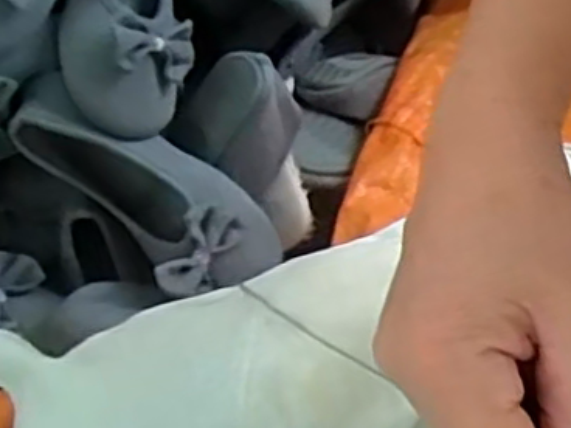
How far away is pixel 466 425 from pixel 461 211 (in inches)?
2.44

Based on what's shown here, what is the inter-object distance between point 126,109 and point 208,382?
32.9 centimetres

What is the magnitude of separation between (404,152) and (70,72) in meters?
0.28

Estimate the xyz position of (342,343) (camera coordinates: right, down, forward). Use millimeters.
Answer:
(24, 55, 396)

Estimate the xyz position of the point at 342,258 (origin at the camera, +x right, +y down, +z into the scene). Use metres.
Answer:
(0.028, 0.021, 0.444)

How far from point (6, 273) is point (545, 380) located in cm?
55.2

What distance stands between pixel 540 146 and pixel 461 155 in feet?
0.08

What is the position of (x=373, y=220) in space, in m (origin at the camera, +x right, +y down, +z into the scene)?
(0.068, 0.005, 0.710)

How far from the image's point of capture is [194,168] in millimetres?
703

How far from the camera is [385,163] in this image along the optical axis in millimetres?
749

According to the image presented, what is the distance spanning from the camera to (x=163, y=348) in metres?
0.41

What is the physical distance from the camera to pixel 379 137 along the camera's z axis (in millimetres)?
768

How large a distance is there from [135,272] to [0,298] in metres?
0.11

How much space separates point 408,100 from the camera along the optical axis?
2.616ft

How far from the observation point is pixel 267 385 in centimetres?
39.1

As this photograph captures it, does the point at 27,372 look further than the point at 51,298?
No

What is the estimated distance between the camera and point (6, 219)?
0.80 m

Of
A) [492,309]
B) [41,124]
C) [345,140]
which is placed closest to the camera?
[492,309]

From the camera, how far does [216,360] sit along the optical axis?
402 mm

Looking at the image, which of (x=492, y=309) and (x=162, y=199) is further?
(x=162, y=199)

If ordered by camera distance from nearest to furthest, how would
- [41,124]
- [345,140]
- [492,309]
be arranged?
1. [492,309]
2. [41,124]
3. [345,140]

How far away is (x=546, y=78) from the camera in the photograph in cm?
28.3

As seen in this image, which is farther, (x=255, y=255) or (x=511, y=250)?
(x=255, y=255)
